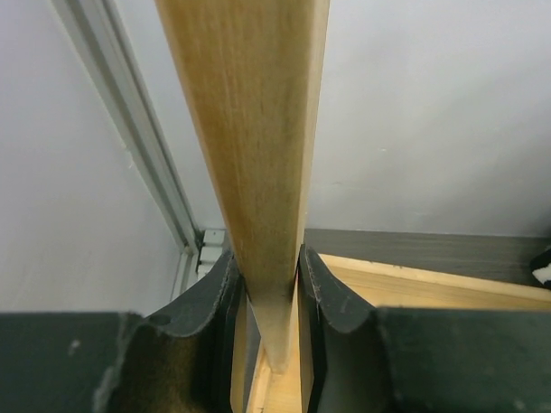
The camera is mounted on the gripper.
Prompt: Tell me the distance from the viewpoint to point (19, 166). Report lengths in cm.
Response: 22.4 cm

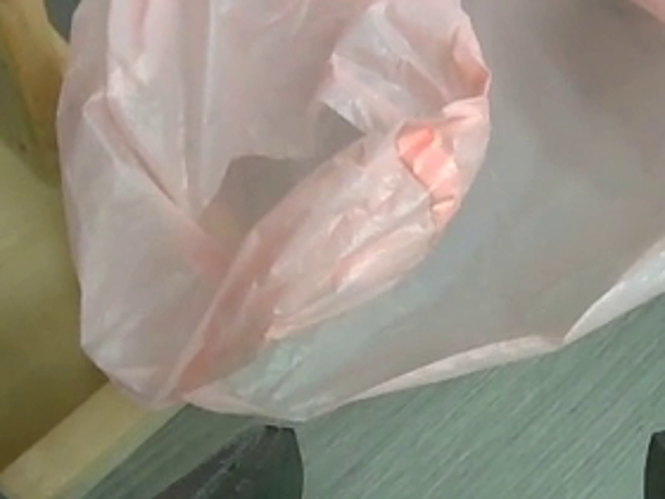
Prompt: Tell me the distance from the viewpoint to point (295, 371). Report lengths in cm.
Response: 26.9 cm

